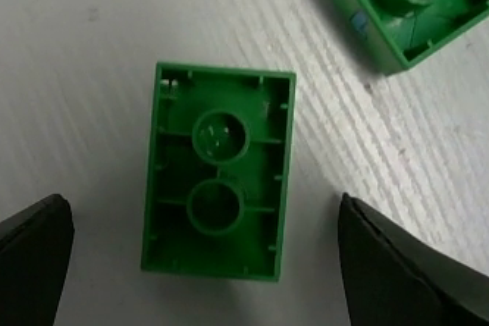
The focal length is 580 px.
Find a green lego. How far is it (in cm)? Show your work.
Location: (222, 122)
Endpoints: (148, 167), (287, 177)
Apparent size = sqrt((287 - 148)^2 + (177 - 167)^2) = 139 px
Actual size: about 3.1 cm
Depth = focal length * actual size / apparent size = 580 * 3.1 / 139 = 12.9 cm
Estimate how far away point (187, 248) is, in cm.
13.2
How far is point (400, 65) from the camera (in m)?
0.13
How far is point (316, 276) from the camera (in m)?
0.15
